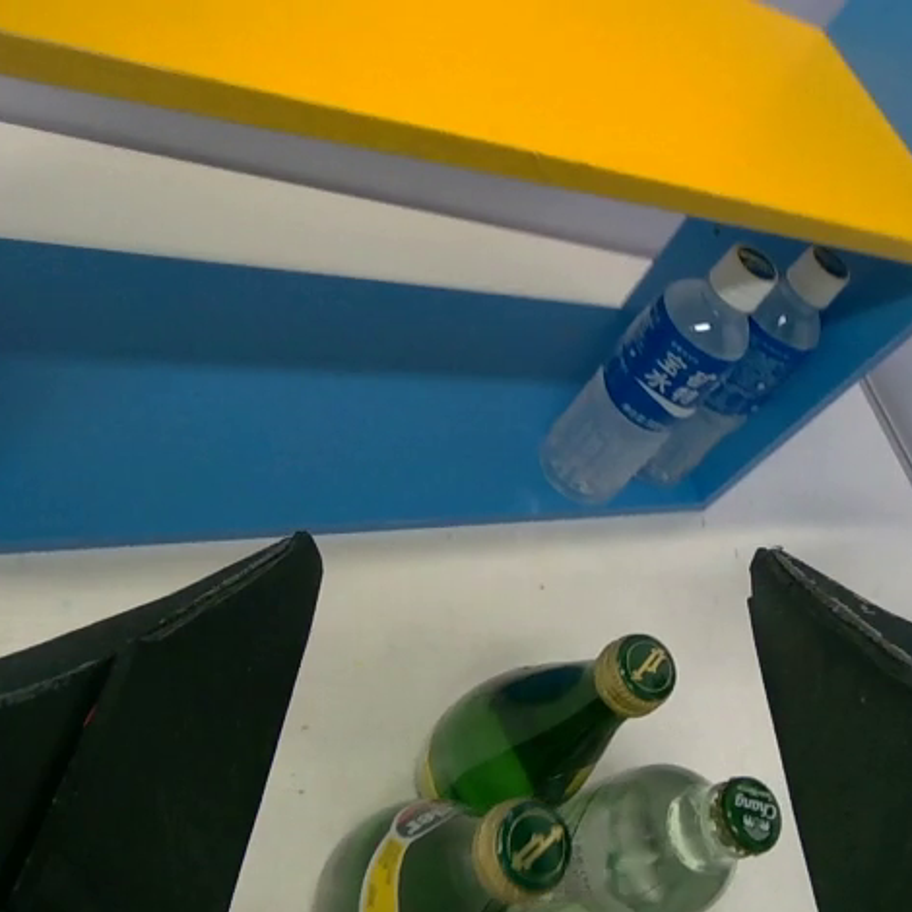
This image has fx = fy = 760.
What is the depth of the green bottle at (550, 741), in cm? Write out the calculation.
Real size ≈ 5.6 cm
Edge pixels: (528, 668), (568, 798)
Size in the image = √((568 - 528)² + (798 - 668)²) = 136 px
Distance = focal length × real size / size in the image = 760 × 5.6 / 136 = 31.3 cm
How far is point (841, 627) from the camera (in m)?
0.101
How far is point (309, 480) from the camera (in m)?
0.447
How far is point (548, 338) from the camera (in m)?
0.609
